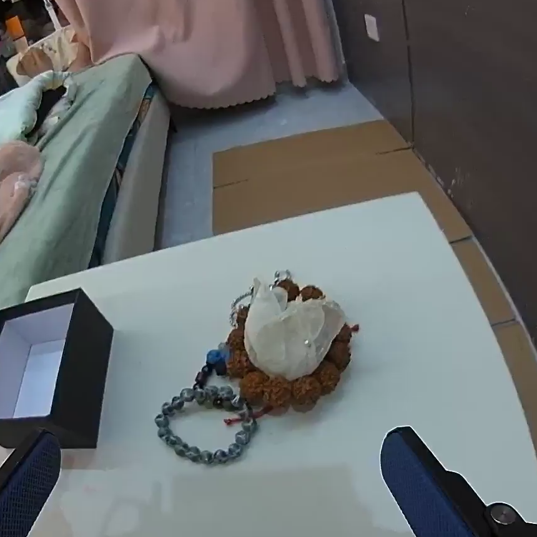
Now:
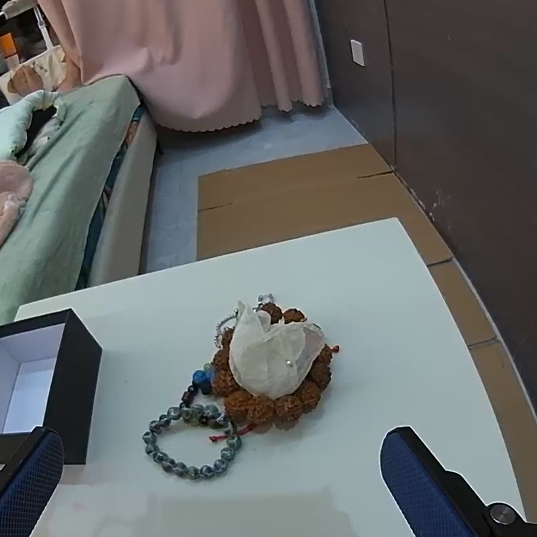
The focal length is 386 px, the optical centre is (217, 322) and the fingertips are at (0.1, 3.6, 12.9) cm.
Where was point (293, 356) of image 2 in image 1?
[312, 336]
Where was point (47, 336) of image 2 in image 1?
[56, 317]
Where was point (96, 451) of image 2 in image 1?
[107, 434]
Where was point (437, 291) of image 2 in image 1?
[460, 268]
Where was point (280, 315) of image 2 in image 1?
[297, 292]
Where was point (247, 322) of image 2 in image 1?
[263, 300]
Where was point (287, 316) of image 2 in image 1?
[305, 294]
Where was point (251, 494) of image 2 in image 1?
[267, 479]
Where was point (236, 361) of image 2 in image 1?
[252, 340]
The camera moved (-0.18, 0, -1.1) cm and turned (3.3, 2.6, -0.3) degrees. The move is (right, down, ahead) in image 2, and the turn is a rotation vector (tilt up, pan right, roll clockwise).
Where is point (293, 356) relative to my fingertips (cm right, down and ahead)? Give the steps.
In image 1: (312, 336)
Lens distortion: small
With the camera's turn undone = (312, 336) rotated by (-3.3, -2.6, 0.3) degrees = (294, 359)
Shift in y = 359 - 356 = 3 px, too small to triangulate
Depth by eye ≈ 23.4 cm
Right of the camera = (x - centre x) * depth / focal length = (293 - 217) * 23.4 / 386 = 4.6 cm
Down from the camera = (y - centre y) * depth / focal length = (356 - 322) * 23.4 / 386 = 2.1 cm
From the fingertips = (right, down, depth) - fingertips = (4.6, 2.1, 23.4) - (0.1, 3.6, 12.9) = (4.5, -1.5, 10.5) cm
Would the fingertips close on that exact spot? no
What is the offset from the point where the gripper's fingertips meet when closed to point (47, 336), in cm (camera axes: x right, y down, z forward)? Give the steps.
In image 1: (56, 317)
Lens distortion: too large to triangulate
Depth by eye ≈ 32.6 cm
Right of the camera ≈ -15.5 cm
Down from the camera ≈ 1.3 cm
From the fingertips = (right, down, depth) - fingertips = (-15.5, 1.3, 32.6) - (0.1, 3.6, 12.9) = (-15.6, -2.3, 19.7) cm
Would the fingertips close on that exact spot? no
